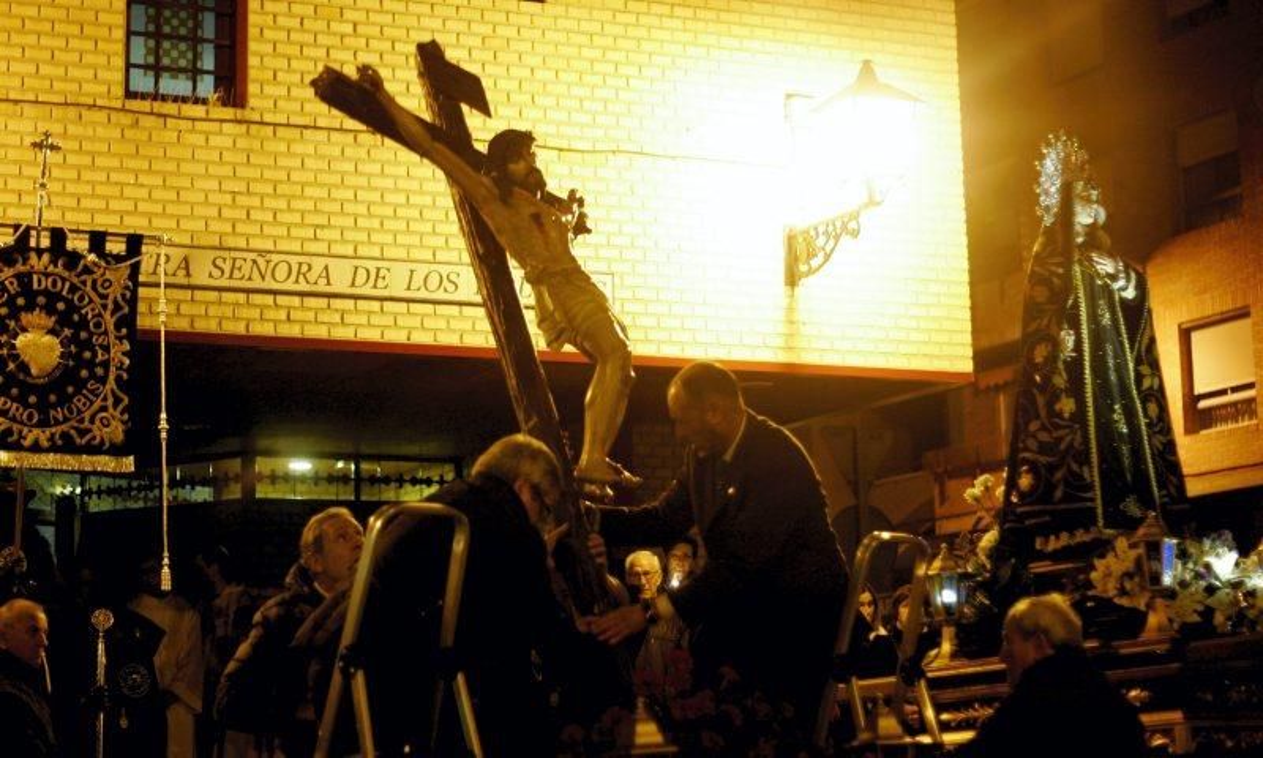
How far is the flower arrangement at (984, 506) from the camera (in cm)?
1192.2
